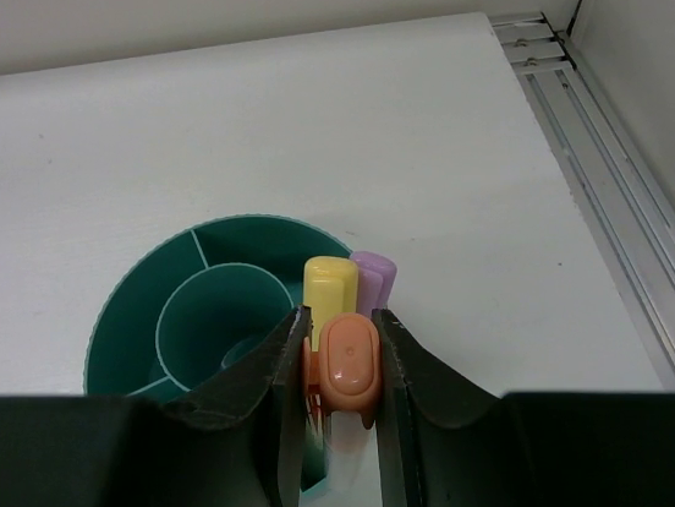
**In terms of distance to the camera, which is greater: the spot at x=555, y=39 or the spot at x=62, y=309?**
the spot at x=555, y=39

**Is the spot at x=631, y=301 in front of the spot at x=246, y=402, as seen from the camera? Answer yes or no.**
no

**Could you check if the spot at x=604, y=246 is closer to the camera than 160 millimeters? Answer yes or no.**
no

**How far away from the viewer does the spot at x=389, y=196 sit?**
380 millimeters

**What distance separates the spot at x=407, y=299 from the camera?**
337 millimeters

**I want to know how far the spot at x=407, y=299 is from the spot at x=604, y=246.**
161 millimeters

